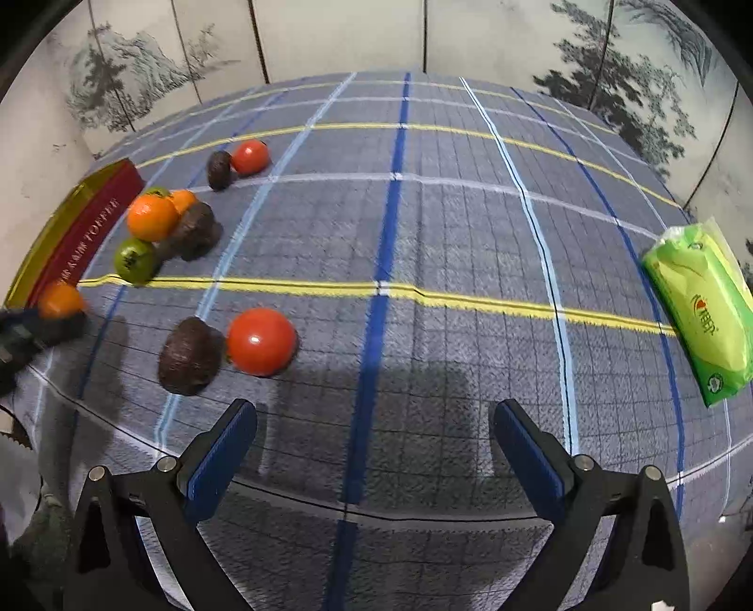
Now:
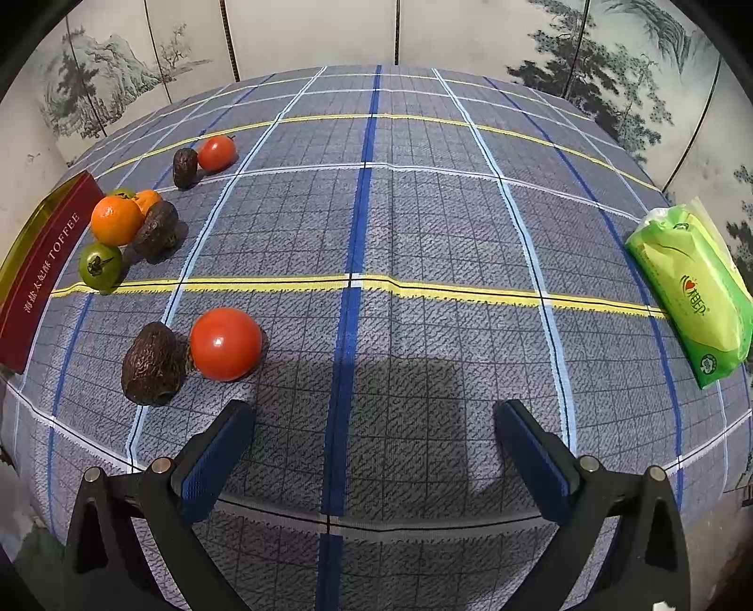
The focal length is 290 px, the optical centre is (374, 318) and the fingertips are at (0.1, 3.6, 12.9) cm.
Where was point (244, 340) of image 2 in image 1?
[279, 339]
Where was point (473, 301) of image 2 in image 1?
[491, 311]
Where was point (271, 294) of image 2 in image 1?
[304, 297]
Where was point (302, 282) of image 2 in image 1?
[334, 287]
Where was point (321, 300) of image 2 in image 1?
[350, 304]
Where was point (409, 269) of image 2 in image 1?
[434, 279]
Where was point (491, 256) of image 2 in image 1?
[510, 269]
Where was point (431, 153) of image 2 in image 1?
[458, 166]
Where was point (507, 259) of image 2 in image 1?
[526, 272]
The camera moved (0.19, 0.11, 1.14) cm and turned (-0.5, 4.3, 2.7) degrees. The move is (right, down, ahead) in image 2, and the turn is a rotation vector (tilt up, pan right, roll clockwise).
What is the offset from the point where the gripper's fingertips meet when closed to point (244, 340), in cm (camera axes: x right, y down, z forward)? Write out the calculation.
Same point in image 1: (279, 339)
Lens distortion: too large to triangulate
Estimated depth ≈ 10.4 cm
Right of the camera ≈ -5.0 cm
Down from the camera ≈ 0.9 cm
From the fingertips = (right, down, depth) − fingertips = (-5.0, 0.9, 10.4) − (0.1, 3.6, 12.9) = (-5.1, -2.7, -2.5) cm
Would closing now pinch that exact spot? no
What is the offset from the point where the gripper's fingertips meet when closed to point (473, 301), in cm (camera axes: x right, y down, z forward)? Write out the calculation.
Same point in image 1: (491, 311)
Lens distortion: small
With the camera's turn undone = (491, 311) rotated by (0.5, -4.3, -2.7) degrees = (466, 304)
Parallax in x = 466 − 473 = -7 px, too small to triangulate
Estimated depth ≈ 13.7 cm
Right of the camera ≈ 4.9 cm
Down from the camera ≈ -0.9 cm
From the fingertips = (right, down, depth) − fingertips = (4.9, -0.9, 13.7) − (0.1, 3.6, 12.9) = (4.8, -4.5, 0.8) cm
Would closing now pinch that exact spot? no
